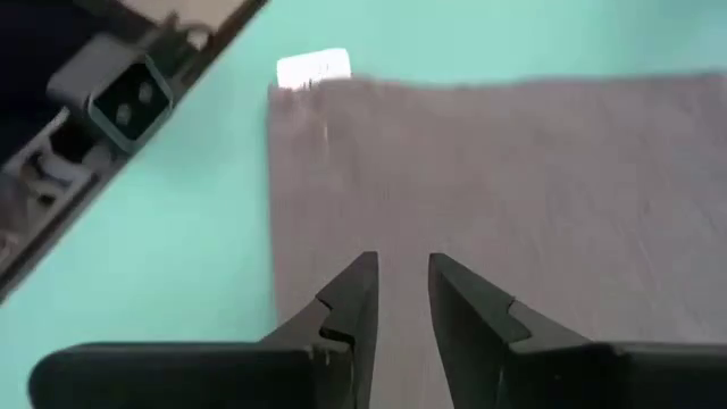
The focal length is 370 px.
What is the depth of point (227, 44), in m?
0.263
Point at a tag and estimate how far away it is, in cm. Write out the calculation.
Pixel: (312, 68)
Endpoints: (276, 77), (348, 62)
Apparent size = sqrt((348 - 276)^2 + (77 - 62)^2) = 74 px
Real size ≈ 5.1 cm
Distance from the camera = focal length * real size / apparent size = 370 * 5.1 / 74 = 25.5 cm
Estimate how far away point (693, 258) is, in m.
0.210
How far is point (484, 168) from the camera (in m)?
0.230
